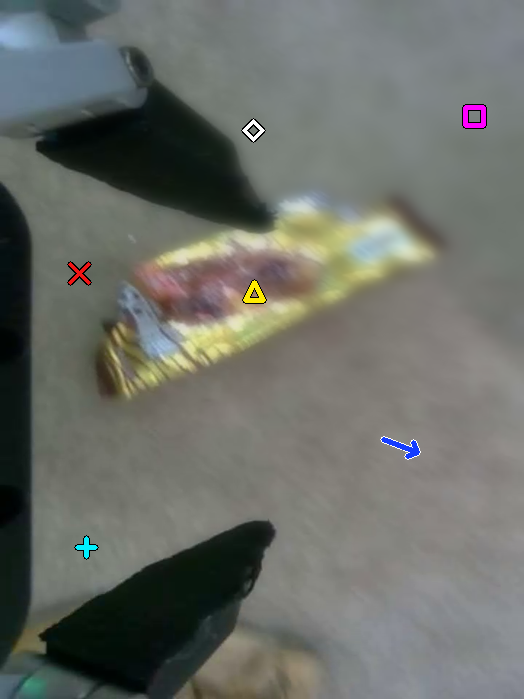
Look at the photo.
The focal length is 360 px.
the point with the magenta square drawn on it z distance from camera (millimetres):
278
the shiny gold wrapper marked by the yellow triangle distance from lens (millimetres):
253
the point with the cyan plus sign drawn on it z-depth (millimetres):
248
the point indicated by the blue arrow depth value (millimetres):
291
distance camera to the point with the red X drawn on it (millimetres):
234
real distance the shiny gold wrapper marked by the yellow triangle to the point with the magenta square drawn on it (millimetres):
194
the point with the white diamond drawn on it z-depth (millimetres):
247
